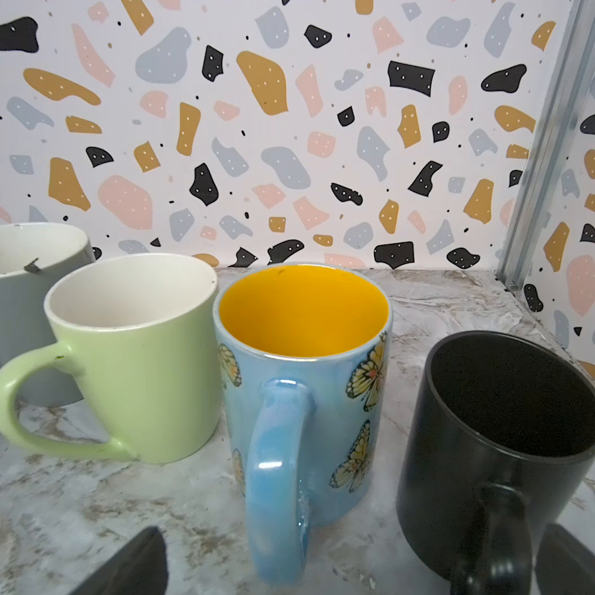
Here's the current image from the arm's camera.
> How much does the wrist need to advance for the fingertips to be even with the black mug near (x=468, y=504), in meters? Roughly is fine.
0.05 meters
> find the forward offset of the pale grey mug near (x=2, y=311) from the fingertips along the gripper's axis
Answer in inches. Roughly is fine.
5 inches
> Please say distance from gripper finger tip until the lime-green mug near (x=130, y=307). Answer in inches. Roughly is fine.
8 inches
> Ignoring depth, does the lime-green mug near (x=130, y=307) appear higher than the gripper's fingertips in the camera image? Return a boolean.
True
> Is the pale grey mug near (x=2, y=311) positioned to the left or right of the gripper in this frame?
Left
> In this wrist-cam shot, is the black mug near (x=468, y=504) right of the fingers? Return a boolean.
True
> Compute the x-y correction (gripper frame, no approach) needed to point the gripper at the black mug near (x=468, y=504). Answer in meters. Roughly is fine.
Right: 0.05 meters and down: 0.05 meters
